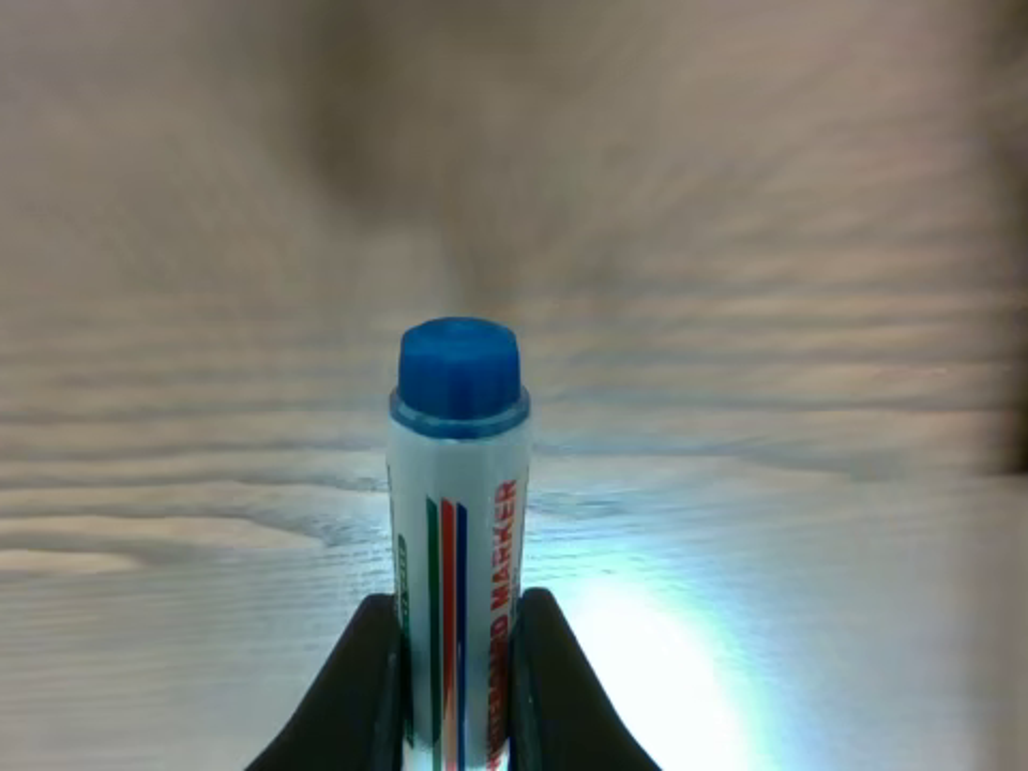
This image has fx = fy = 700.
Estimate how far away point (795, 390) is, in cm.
20.0
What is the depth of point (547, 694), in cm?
6.6
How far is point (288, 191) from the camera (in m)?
0.196
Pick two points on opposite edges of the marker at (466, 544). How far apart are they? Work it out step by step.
Physical size: about 1.4 cm
Edges: (396, 542), (522, 546)
Apparent size = sqrt((522 - 396)^2 + (546 - 542)^2) = 126 px
